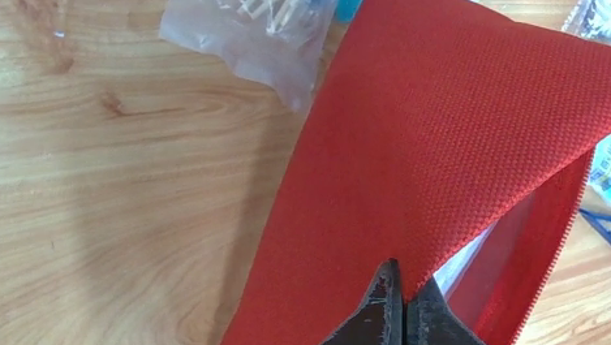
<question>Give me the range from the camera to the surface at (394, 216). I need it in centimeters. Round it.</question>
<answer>14 centimetres</answer>
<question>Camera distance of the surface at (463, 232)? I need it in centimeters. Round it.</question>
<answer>12 centimetres</answer>
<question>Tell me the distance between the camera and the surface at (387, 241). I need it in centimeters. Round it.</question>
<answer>14 centimetres</answer>
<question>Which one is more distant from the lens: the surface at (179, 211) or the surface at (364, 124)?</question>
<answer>the surface at (179, 211)</answer>
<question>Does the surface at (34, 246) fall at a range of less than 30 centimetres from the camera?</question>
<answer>yes</answer>
